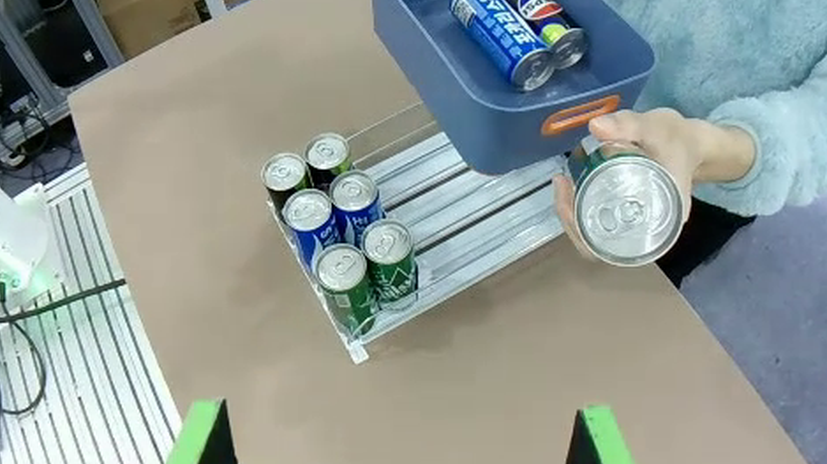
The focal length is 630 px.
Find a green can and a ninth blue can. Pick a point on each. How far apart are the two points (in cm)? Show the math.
Green can: pixel (342, 269), depth: about 62.8 cm
Ninth blue can: pixel (499, 30), depth: about 59.2 cm
Gap across the image: about 28.0 cm
Depth gap = 62.8 - 59.2 = 3.6 cm
Total distance = sqrt(gap across the image^2 + depth gap^2) = sqrt(28.0^2 + 3.6^2) = 28.2 cm
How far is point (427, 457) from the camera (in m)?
0.67
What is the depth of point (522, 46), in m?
0.58
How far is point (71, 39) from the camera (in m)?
2.09
